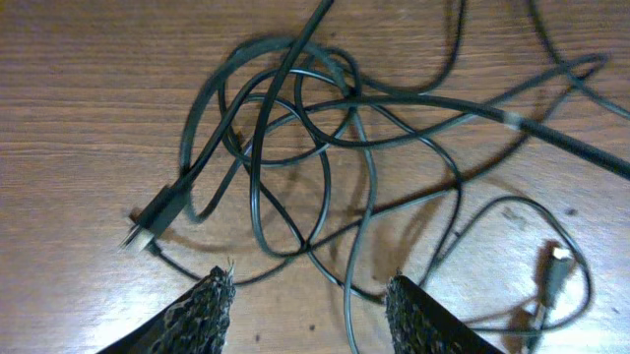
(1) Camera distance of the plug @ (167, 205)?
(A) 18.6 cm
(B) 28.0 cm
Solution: A
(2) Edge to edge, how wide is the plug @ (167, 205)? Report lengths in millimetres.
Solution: 17 mm
